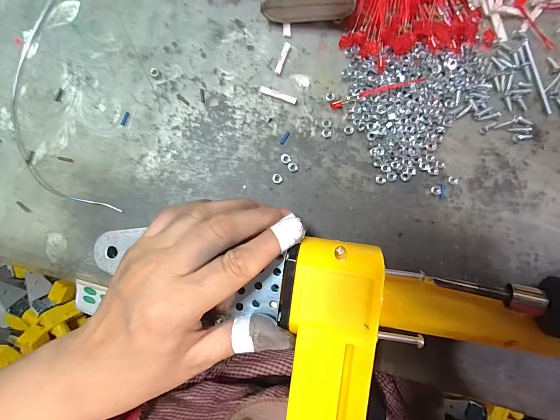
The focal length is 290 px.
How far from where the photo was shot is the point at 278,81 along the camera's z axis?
8.36 inches

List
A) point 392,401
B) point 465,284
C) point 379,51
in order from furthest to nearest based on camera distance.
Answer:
point 392,401 > point 379,51 > point 465,284

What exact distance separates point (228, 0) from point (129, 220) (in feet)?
0.584

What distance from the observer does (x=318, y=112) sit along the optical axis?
212 millimetres

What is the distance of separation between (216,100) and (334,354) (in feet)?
0.606

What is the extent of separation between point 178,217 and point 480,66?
236 mm

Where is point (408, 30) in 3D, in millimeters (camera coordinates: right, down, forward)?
(88, -122, 197)

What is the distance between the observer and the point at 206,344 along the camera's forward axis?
0.523 ft

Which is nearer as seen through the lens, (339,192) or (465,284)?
(465,284)

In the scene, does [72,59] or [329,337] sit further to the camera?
[72,59]

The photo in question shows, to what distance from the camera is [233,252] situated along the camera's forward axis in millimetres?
153

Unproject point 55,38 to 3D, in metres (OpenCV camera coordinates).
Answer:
(-0.166, -0.127, 0.213)

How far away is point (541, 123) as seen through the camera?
0.210 metres

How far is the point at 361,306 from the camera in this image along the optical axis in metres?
0.154

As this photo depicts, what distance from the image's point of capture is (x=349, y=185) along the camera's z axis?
21.1 cm

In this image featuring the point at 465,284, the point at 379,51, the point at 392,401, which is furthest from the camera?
the point at 392,401

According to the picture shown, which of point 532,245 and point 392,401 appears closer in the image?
point 532,245

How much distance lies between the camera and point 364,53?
0.685 feet

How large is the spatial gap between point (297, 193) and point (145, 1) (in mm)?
182

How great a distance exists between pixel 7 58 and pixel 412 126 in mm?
299

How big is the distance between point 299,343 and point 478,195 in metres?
0.166

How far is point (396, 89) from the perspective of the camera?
0.204m

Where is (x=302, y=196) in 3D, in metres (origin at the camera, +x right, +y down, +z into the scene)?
(0.016, -0.010, 0.210)
